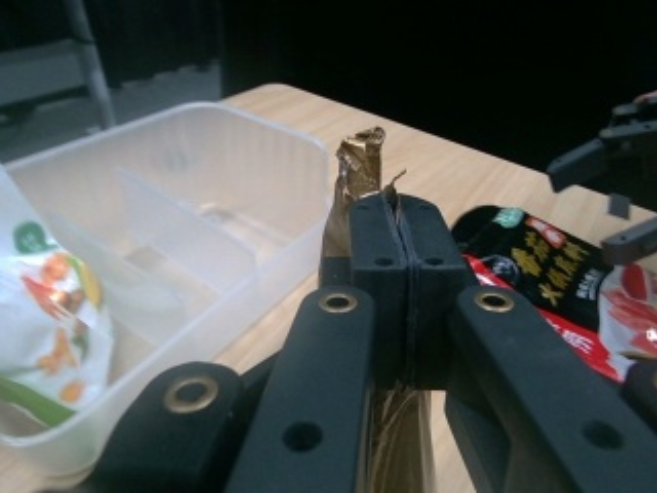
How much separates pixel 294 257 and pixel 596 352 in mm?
197

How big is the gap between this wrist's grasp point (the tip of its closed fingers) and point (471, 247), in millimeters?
237

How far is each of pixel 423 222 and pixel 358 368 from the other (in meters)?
0.051

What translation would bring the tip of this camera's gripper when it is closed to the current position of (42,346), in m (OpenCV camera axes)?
(-0.142, 0.037, 0.089)

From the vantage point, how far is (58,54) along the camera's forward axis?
1547mm

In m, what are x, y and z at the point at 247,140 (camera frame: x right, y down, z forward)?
(-0.062, -0.081, 0.347)

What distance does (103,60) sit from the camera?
6.781ft

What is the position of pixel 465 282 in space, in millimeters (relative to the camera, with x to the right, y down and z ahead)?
(26, 7, 84)

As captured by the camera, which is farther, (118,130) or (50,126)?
(50,126)

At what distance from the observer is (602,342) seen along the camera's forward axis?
0.265 metres

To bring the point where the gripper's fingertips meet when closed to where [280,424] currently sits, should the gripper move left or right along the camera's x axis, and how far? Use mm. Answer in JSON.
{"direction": "left", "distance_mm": 24}

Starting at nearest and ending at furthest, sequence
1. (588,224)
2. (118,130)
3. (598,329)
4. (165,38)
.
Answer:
1. (598,329)
2. (118,130)
3. (588,224)
4. (165,38)

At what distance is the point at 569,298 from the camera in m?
0.296

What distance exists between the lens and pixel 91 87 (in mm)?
1624

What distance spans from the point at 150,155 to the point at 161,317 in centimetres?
13.7

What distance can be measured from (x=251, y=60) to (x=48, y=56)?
0.688 metres

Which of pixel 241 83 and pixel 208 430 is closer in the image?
pixel 208 430

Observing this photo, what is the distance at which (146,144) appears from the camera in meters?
0.332

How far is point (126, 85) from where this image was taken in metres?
2.213

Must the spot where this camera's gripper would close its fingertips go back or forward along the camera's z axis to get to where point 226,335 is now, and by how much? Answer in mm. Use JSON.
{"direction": "forward", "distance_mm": 165}

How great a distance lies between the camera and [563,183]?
30.4cm

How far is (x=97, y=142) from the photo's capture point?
0.991 ft

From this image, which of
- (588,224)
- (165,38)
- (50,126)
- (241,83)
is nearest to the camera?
(588,224)

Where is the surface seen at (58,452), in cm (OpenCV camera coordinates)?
(-11.5, 8.8, 19.6)

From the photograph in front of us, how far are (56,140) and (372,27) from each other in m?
1.334

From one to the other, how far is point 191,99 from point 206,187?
1.974 metres
